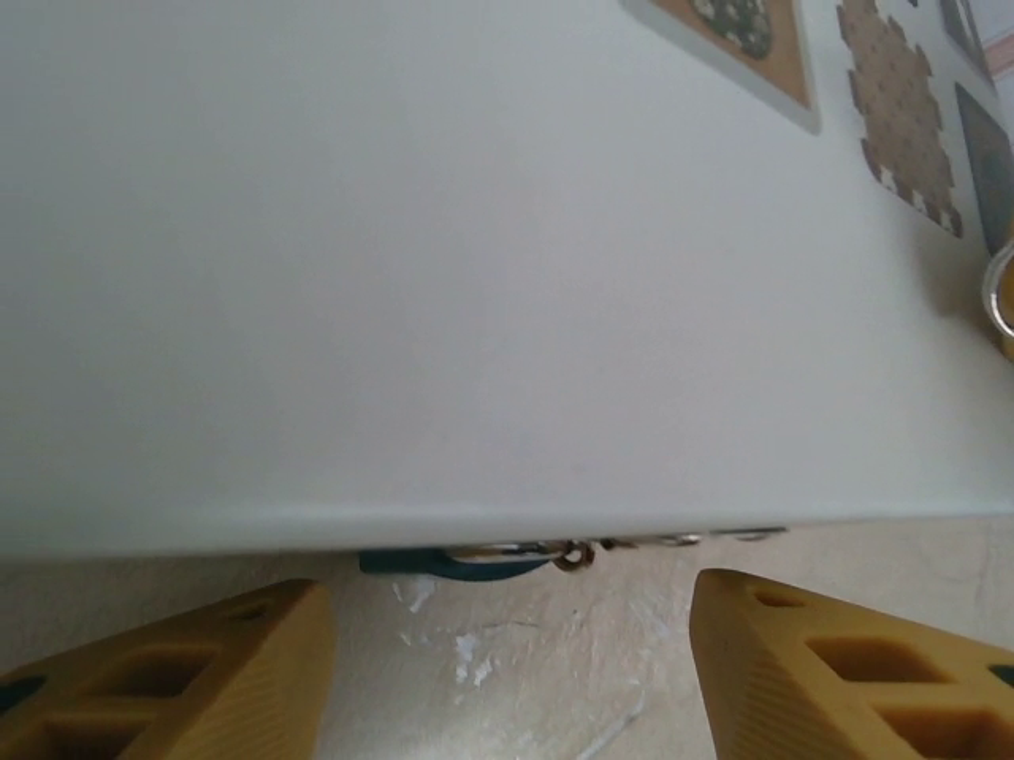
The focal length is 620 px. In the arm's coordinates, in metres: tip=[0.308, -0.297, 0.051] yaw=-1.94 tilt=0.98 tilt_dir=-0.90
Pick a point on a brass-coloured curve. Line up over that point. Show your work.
Brass-coloured curve: at (998, 303)
Going straight down, the gripper lands at: (398, 599)
Error right in the picture ≈ 0.039 m
Error up in the picture ≈ 0.039 m
Picture right, in the arm's axes = (cos(yaw), sin(yaw)) = (cos(-1.94), sin(-1.94)) = (-0.361, -0.933)
Picture up, in the arm's axes = (-sin(yaw), cos(yaw)) = (0.933, -0.361)
Move = error right × picture right + error up × picture up = 0.039 × (-0.361, -0.933) + 0.039 × (0.933, -0.361) = (0.022, -0.050) m
Goal = tip + move = (0.308, -0.297) + (0.022, -0.050) = (0.330, -0.347) m
Distance to move = √(0.022² + (-0.050)²) = 0.055 m
Already lined up (within 0.02 m)? 0.055 ≥ 0.02, so no
